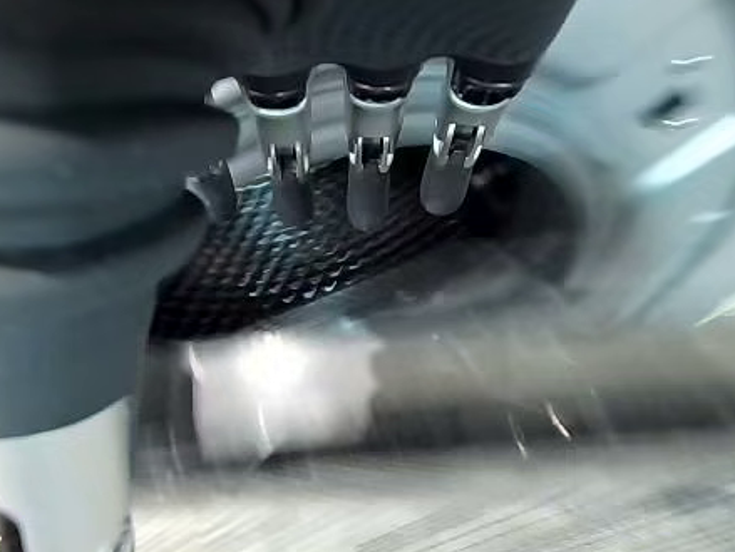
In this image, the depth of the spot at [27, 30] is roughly 0.038 metres.
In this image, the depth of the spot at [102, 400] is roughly 0.057 metres.
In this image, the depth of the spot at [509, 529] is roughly 0.615 metres.
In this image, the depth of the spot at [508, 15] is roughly 0.077 metres.
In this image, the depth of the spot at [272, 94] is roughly 0.111 metres.
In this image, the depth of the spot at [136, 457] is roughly 0.229 metres.
